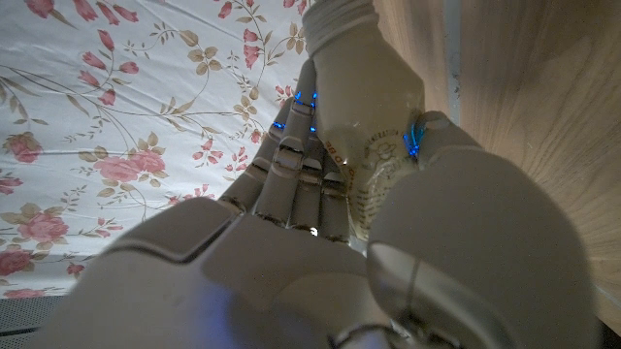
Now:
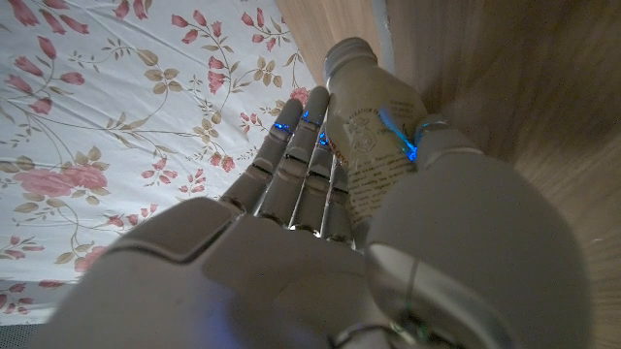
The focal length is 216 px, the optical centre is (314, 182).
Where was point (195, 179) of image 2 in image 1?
[238, 158]
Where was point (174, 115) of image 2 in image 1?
[216, 95]
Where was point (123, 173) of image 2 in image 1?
[178, 155]
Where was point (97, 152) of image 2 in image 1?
[155, 138]
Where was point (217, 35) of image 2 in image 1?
[250, 4]
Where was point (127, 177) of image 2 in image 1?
[181, 160]
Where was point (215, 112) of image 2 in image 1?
[253, 88]
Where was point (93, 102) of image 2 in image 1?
[147, 89]
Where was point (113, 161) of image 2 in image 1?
[168, 145]
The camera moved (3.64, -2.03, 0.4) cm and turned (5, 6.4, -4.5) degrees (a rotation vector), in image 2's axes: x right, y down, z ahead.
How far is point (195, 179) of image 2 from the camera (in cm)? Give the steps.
Same point in image 1: (238, 158)
Lens distortion: small
Without the rotation = (238, 158) rotated by (-5, -6.4, 4.5) degrees = (212, 169)
Parallax in x = 212 - 195 = 17 px
Pixels from centre = 212 - 314 = -102 px
Depth = (focal length * move right - pixels from centre * move ahead) / parallax = (216 * 3.64 - (-102) * 0.4) / 17 = (786.24 - (-40.8)) / 17 = 827.04 / 17 = 48.6 cm
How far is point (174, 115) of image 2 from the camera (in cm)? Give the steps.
Same point in image 1: (216, 95)
Lens distortion: small, but non-square pixels can throw off triangulation
Estimated depth ~ 39.6 cm
